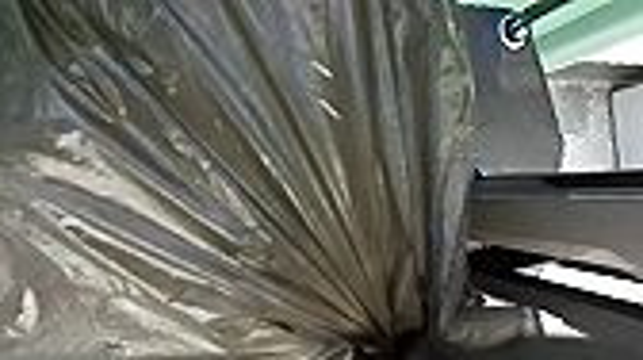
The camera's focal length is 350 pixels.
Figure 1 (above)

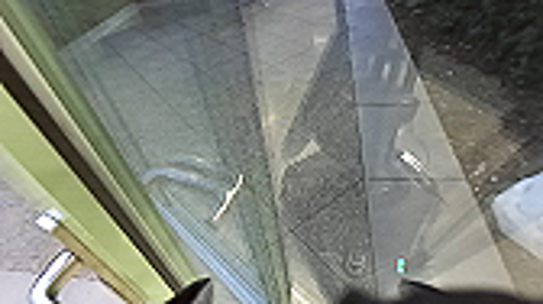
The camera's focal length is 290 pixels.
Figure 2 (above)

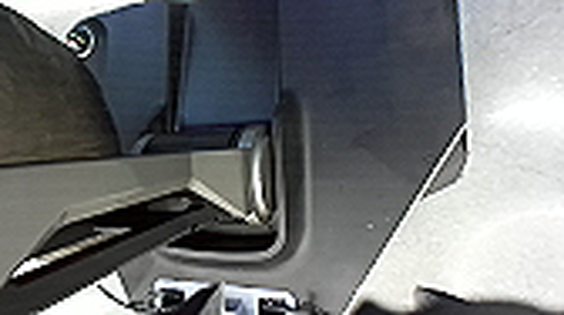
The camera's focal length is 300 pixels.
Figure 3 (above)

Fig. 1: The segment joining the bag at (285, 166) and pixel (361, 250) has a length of 4.4 centimeters.
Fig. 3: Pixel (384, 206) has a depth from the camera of 37.6 centimeters.
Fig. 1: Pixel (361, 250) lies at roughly 13.4 centimeters from the camera.
